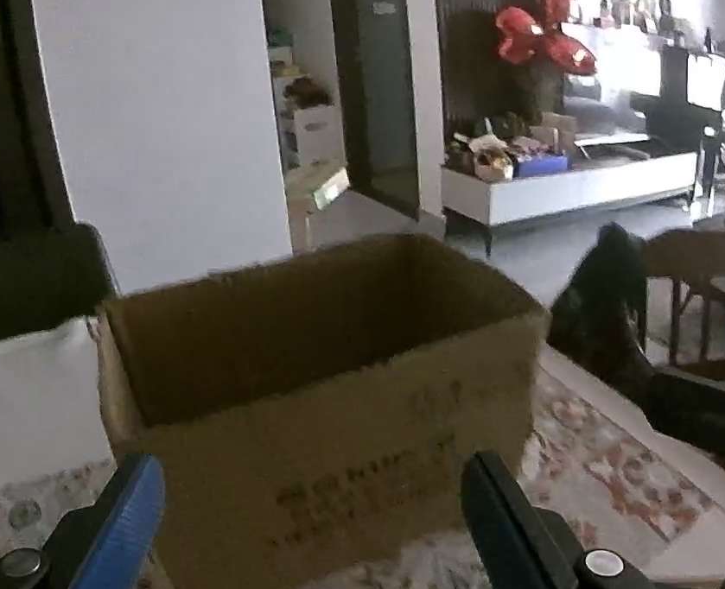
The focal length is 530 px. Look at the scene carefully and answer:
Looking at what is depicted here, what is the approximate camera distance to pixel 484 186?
232.6 cm

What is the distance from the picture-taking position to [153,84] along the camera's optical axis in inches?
47.61

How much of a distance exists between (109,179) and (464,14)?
192.9 centimetres

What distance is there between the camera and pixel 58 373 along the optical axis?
51.2cm

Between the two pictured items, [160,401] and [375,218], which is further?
[375,218]

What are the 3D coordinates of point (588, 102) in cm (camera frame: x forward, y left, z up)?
(282.2, -136.2, 114.5)

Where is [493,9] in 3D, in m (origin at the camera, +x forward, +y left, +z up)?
(2.380, -0.695, 1.454)

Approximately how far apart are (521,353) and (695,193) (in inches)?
147.88

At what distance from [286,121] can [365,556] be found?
3573mm

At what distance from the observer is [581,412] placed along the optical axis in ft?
1.377

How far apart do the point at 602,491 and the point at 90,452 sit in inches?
16.34

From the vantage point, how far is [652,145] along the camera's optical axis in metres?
3.093

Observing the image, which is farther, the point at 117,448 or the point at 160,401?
the point at 160,401

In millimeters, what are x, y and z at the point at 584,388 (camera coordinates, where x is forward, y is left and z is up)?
(448, -203, -82)

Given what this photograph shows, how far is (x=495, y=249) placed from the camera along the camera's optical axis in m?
2.552

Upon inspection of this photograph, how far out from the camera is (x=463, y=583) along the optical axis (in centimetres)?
28.6

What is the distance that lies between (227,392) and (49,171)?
111.8 centimetres

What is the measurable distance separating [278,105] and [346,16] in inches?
32.18

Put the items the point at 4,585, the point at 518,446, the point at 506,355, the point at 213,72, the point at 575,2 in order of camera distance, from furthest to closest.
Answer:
1. the point at 575,2
2. the point at 213,72
3. the point at 518,446
4. the point at 506,355
5. the point at 4,585

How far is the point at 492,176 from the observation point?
230.3 cm

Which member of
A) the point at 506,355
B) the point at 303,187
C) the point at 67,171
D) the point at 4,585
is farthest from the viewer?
the point at 303,187

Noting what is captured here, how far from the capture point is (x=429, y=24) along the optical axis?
2.371 m

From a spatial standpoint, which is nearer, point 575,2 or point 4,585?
point 4,585
